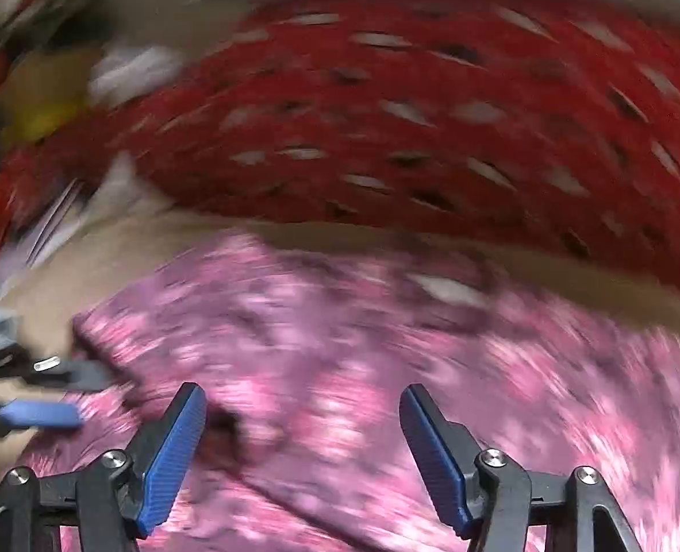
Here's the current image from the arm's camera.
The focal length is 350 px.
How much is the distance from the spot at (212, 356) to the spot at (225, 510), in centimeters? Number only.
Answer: 9.9
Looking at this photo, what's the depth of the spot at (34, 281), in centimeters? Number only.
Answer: 35.7
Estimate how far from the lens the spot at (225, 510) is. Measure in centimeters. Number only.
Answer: 14.3
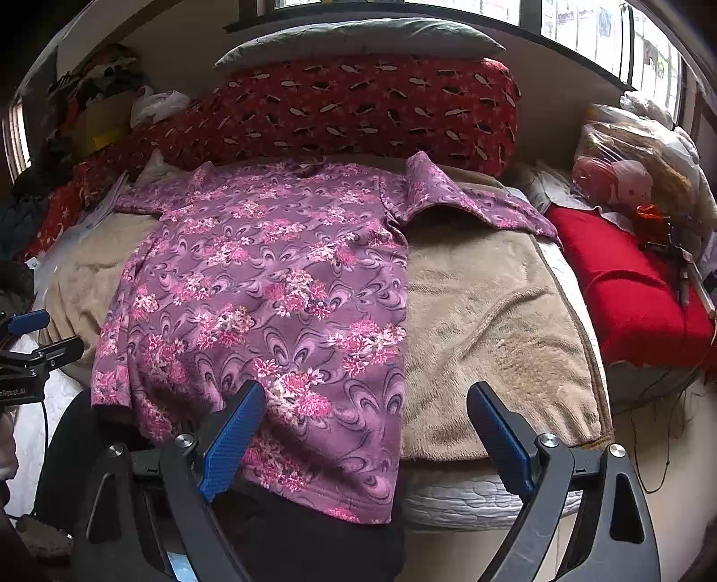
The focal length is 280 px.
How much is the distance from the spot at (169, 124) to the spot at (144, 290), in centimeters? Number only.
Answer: 70.1
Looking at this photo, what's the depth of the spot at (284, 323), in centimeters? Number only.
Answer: 28.1
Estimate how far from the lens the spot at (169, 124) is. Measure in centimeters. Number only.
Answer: 58.1
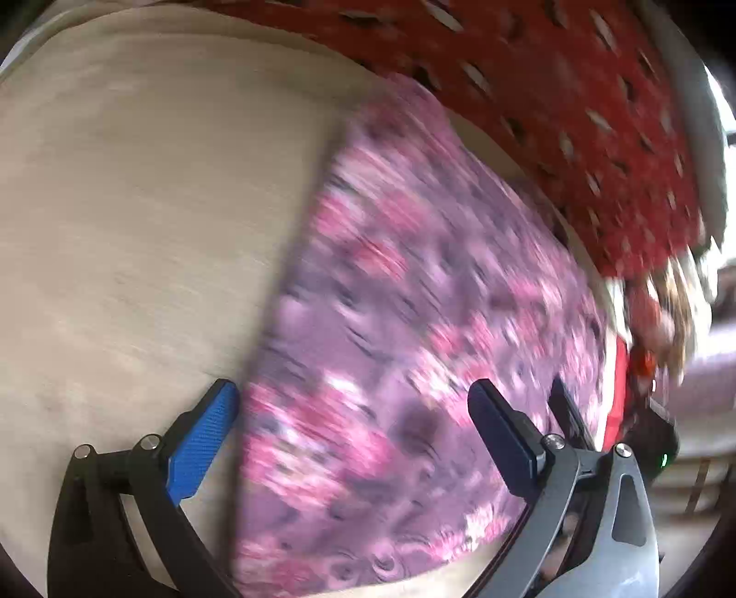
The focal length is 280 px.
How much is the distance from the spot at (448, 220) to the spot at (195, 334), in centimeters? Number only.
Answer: 15.1
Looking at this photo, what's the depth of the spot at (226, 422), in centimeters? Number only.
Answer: 9.9
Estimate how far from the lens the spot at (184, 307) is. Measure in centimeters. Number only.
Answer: 10.3
